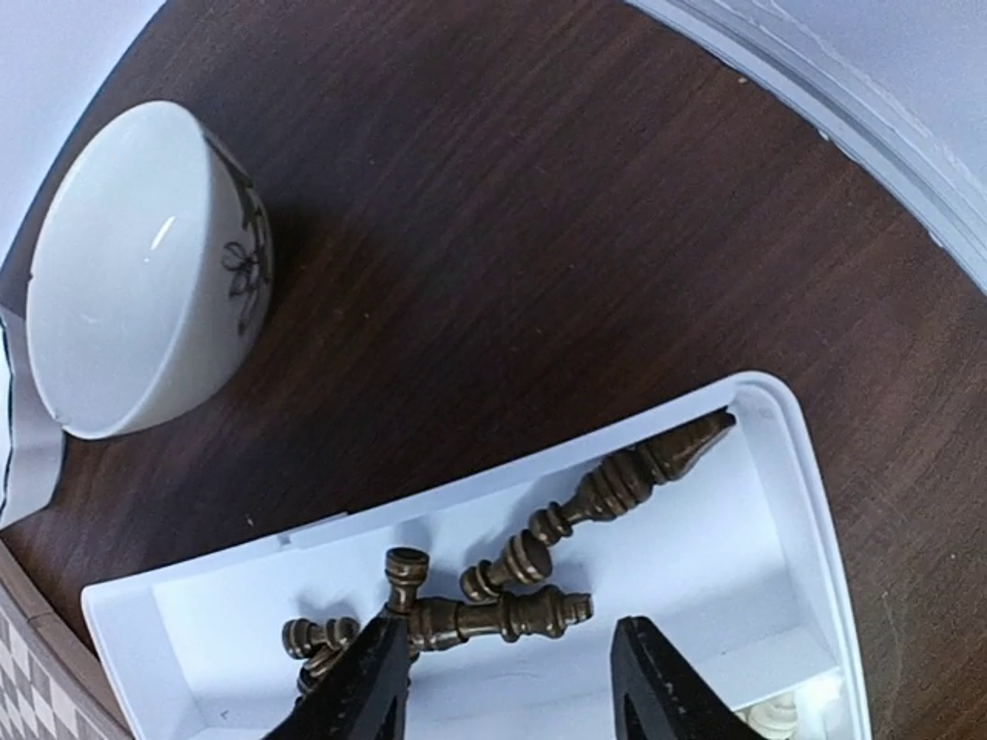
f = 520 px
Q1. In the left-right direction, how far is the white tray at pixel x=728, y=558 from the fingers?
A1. 6.5 cm right

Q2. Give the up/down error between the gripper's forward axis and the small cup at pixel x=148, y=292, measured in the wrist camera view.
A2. 4.0 cm up

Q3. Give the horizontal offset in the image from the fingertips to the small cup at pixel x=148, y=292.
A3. 15.4 cm left

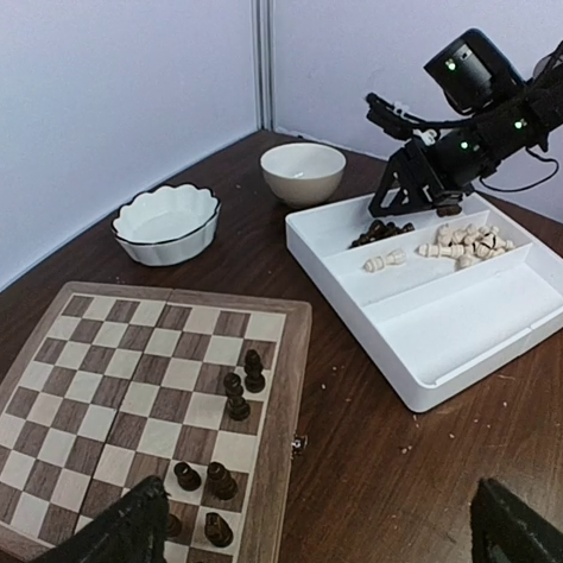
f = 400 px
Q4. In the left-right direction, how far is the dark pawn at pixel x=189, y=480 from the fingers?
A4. 9.0 cm left

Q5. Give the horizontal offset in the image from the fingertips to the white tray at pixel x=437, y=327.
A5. 11.8 cm right

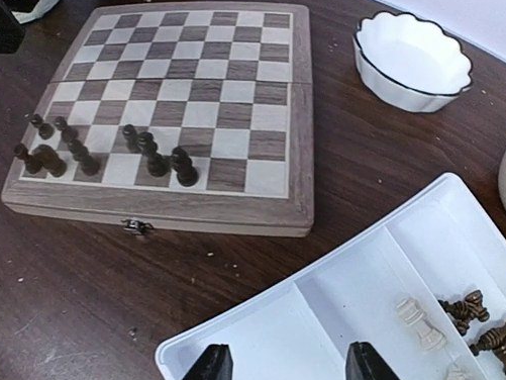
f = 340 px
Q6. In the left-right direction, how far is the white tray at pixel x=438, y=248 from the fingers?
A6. 13.2 cm right

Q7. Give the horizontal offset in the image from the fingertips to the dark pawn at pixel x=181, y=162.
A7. 7.6 cm left

